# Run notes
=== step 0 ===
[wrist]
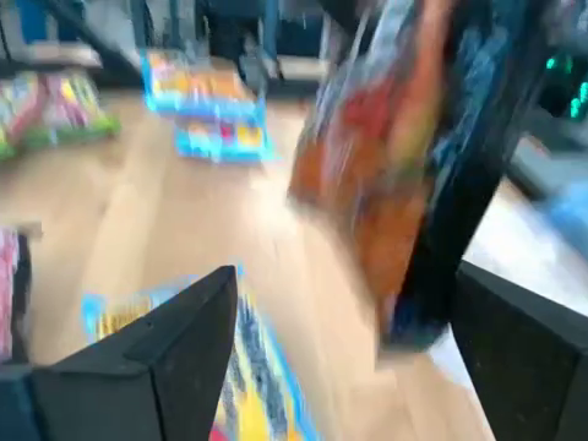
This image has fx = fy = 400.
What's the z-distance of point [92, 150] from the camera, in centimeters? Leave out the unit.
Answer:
46.2
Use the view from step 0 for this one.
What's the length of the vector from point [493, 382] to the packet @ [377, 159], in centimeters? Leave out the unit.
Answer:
5.6
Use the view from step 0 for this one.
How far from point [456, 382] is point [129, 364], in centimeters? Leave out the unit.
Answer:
27.7
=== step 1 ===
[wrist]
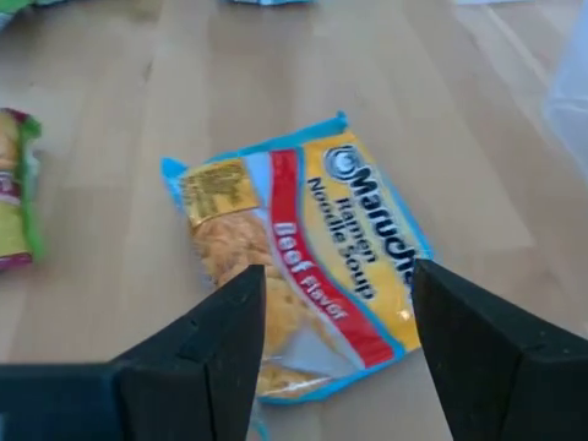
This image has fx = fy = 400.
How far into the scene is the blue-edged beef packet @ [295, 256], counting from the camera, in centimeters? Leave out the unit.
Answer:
17.8
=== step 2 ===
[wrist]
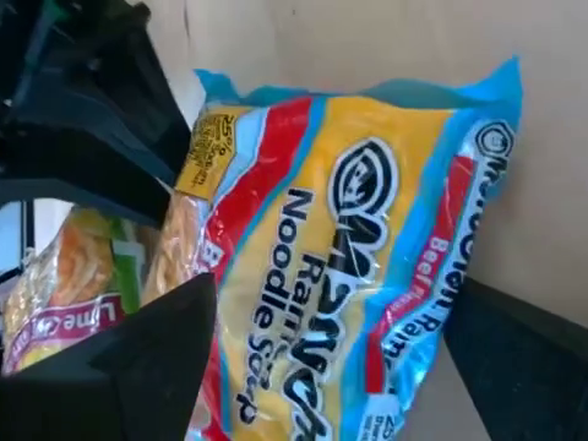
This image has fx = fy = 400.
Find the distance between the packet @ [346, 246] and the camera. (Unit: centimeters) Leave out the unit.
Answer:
9.5
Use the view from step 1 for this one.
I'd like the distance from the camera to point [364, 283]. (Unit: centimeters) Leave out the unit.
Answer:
17.6
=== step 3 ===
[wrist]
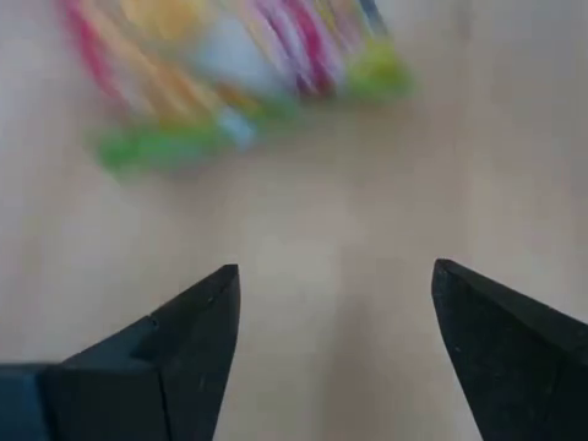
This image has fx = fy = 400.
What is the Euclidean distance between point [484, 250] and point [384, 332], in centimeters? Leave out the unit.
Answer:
5.1
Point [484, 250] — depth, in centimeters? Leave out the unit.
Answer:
14.9
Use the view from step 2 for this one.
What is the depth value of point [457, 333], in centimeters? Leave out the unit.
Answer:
9.4
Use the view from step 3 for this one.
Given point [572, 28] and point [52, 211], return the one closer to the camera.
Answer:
point [52, 211]
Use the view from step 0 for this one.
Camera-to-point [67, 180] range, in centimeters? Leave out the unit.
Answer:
41.3
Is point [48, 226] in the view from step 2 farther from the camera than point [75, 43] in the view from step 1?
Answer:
no
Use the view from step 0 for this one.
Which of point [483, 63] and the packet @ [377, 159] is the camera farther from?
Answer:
packet @ [377, 159]
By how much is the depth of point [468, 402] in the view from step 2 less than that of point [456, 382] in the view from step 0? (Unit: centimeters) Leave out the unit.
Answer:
18.1
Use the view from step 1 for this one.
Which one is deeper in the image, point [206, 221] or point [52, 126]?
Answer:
point [52, 126]
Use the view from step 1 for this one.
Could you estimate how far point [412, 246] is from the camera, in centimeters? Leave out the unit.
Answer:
19.1
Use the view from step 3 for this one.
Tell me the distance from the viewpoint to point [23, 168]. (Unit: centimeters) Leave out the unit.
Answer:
12.9
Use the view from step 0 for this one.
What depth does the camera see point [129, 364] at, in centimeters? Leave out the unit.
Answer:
5.9
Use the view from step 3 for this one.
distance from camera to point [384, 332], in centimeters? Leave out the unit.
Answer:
13.4
